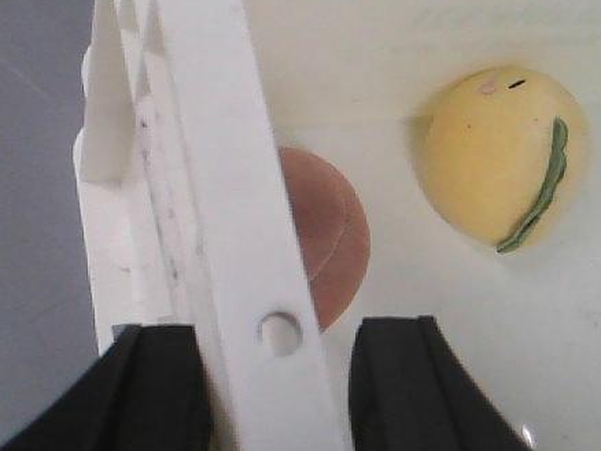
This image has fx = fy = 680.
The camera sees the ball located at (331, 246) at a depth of 0.28 m.
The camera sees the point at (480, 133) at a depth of 0.32 m.
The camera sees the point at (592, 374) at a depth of 0.37 m.
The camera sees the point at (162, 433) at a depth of 0.08 m.
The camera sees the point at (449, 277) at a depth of 0.36 m.
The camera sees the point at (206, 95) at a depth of 0.10 m.
